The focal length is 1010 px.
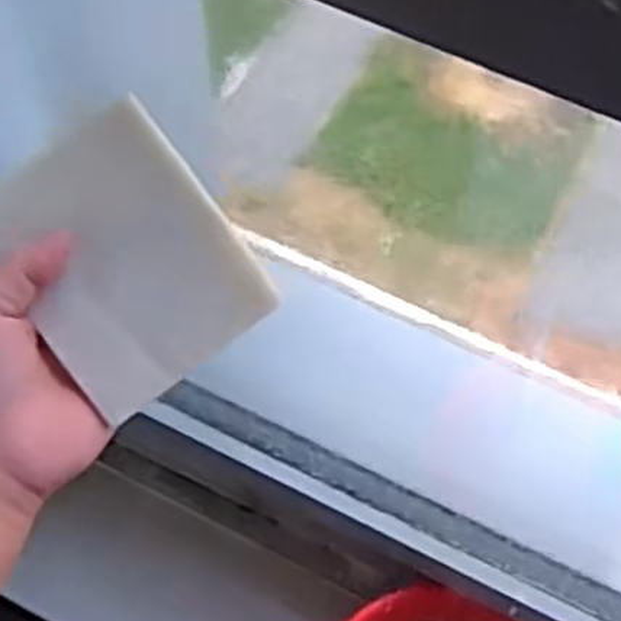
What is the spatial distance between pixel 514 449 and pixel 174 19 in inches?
24.23

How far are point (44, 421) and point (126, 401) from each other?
0.041m

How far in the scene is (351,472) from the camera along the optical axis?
1.009 m

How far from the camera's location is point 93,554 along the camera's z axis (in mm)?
1382

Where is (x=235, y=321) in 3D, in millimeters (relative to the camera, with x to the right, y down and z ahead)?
(-35, 5, 471)

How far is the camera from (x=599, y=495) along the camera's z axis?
3.613 feet

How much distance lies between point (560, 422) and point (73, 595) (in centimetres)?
69.8

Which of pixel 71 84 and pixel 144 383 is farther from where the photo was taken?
pixel 71 84

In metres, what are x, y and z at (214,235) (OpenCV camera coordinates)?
(-0.044, -0.034, 0.468)

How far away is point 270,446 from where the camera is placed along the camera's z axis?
103.0 cm

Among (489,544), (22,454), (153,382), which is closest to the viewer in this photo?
(22,454)

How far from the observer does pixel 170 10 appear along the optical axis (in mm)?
1148

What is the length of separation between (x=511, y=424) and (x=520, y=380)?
6.6 cm

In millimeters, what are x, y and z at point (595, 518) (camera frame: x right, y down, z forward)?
(309, 226, 1088)

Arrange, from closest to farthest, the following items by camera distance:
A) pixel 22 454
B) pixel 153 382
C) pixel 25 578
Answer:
pixel 22 454
pixel 153 382
pixel 25 578

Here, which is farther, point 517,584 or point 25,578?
point 25,578

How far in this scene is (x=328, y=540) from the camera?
4.091 ft

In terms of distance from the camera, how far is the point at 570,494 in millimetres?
1101

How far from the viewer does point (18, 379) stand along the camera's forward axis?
0.431m

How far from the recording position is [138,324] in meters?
0.464

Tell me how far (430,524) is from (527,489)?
0.164 meters

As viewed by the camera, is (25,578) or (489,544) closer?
(489,544)

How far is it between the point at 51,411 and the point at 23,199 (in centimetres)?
9.6
